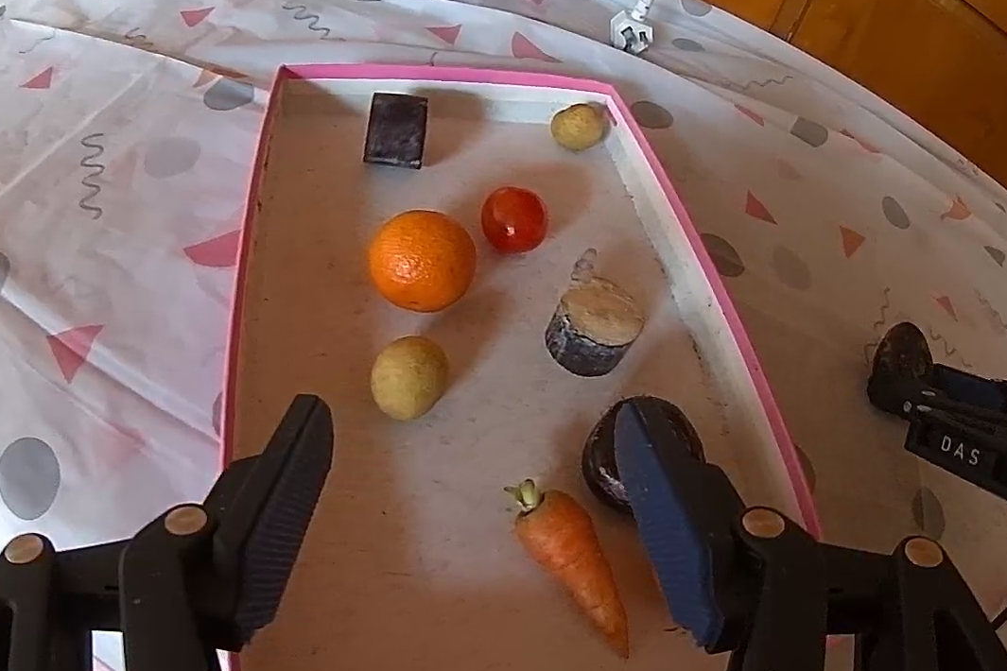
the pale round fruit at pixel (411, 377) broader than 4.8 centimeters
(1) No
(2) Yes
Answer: 1
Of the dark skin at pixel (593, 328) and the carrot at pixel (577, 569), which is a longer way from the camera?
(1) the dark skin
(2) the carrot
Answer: 1
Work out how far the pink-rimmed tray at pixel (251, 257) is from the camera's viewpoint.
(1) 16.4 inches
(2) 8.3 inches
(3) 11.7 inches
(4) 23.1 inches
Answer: 2
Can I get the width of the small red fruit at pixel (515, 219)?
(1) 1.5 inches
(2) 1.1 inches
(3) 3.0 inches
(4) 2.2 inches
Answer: 2
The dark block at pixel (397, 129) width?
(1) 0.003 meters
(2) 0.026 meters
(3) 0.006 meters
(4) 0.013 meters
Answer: 2
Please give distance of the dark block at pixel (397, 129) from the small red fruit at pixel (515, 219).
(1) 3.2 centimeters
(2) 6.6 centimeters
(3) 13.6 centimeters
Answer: 2
